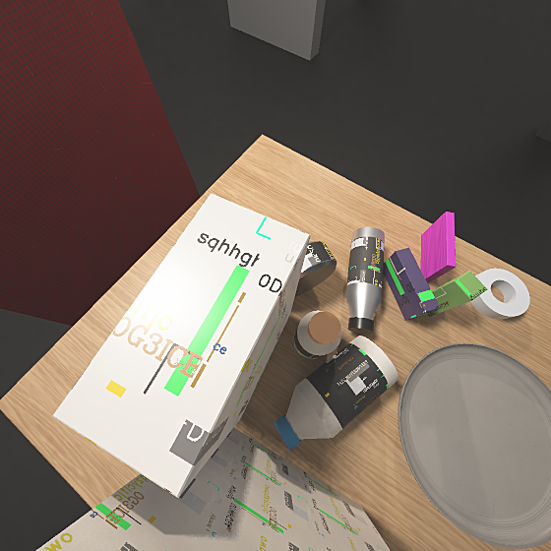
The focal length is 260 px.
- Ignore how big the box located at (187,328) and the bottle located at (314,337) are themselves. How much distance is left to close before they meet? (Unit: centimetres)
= 1.5
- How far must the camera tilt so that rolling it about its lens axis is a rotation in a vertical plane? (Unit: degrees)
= 69
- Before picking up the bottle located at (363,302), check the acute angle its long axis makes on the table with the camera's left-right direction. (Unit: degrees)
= 79
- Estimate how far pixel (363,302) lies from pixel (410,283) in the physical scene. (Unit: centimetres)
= 6.1
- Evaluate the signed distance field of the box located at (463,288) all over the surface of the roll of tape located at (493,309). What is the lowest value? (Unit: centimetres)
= 4.2
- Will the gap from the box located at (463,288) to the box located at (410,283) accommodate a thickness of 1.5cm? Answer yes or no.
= no
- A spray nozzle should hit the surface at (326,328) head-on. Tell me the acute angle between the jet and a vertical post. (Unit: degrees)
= 0
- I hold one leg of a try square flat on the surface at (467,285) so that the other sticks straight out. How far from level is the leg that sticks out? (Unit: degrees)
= 89
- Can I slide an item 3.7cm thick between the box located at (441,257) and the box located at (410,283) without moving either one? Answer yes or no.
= no
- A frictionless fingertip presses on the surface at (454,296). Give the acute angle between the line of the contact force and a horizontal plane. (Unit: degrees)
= 0
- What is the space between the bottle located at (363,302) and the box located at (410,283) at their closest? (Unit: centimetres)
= 0.5
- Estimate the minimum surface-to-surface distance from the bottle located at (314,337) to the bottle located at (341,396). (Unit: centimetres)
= 0.6
